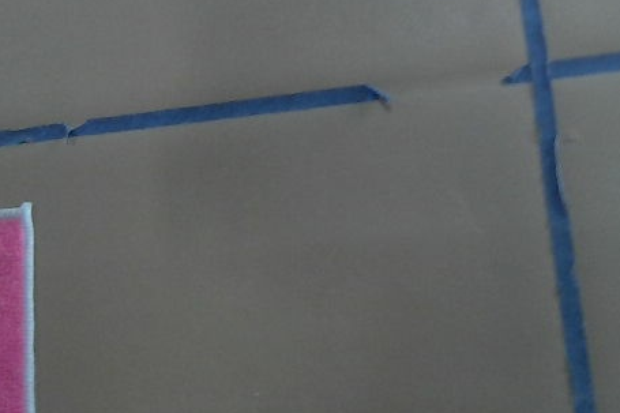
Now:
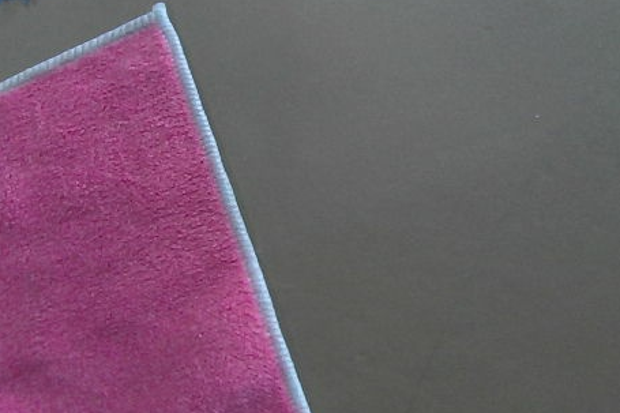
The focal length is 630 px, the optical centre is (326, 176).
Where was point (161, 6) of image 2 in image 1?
[28, 205]
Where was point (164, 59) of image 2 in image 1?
[17, 249]
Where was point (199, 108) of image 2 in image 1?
[30, 297]
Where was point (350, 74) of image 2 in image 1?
[142, 310]
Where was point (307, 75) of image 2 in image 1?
[112, 299]
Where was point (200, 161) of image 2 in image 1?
[18, 339]
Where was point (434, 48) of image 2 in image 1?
[204, 313]
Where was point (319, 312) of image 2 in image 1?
out of view
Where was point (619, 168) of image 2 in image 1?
out of view
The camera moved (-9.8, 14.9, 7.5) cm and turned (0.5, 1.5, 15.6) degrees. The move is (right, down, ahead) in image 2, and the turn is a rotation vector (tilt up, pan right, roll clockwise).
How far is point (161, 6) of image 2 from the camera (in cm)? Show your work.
Same point in image 1: (28, 205)
Lens distortion: small
Corrected for the turn = (28, 205) rotated by (-0.5, -1.5, -15.6) degrees = (27, 293)
Shift in y = 293 - 6 = 287 px
Pixels from centre = 293 - 176 = 117 px
Depth = (focal length * move down - pixels from centre * move ahead) / shift = (630 * 14.9 - 117 * 7.5) / 287 = (9387 - 877.5) / 287 = 8509.5 / 287 = 29.6 cm
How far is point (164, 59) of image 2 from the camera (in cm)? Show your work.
Same point in image 1: (17, 249)
Lens distortion: small
Corrected for the turn = (17, 249) rotated by (-0.5, -1.5, -15.6) degrees = (28, 339)
Shift in y = 339 - 59 = 280 px
Pixels from centre = 339 - 176 = 163 px
Depth = (focal length * move down - pixels from centre * move ahead) / shift = (630 * 14.9 - 163 * 7.5) / 280 = (9387 - 1222.5) / 280 = 8164.5 / 280 = 29.2 cm
